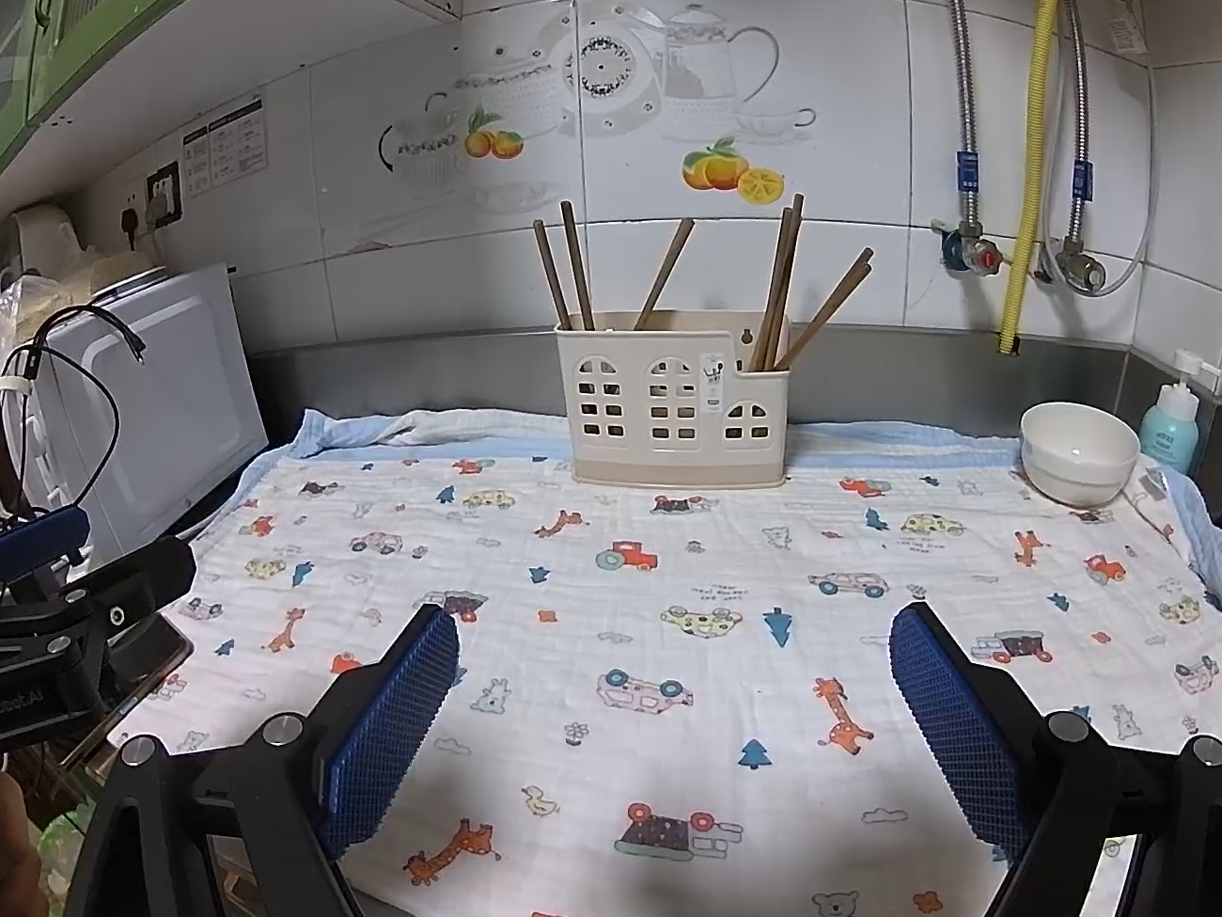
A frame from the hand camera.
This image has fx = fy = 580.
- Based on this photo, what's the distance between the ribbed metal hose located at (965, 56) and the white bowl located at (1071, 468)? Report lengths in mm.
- Around 397 mm.
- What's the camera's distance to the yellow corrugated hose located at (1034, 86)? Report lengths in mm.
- Around 387 mm.
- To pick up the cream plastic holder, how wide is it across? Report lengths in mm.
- Around 188 mm.
